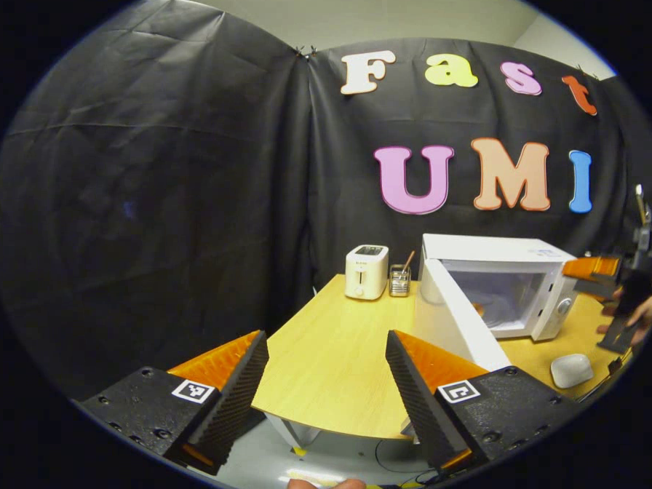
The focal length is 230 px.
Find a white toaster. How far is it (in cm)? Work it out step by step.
Pixel: (367, 271)
Endpoints: (345, 271), (387, 272)
Size in pixels = √((387 − 345)² + (272 − 271)²) = 42 px
Actual size ≈ 13.6 cm
Distance from the camera = focal length × actual size ÷ size in pixels = 230 × 13.6 ÷ 42 = 74.5 cm
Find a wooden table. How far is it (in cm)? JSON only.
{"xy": [329, 359], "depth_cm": 44.0}
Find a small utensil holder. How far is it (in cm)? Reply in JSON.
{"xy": [400, 280], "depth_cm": 74.7}
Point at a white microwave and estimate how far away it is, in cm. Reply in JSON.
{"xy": [496, 257], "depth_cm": 39.9}
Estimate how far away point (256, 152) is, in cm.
70.8
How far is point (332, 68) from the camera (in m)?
0.893
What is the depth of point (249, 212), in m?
0.701
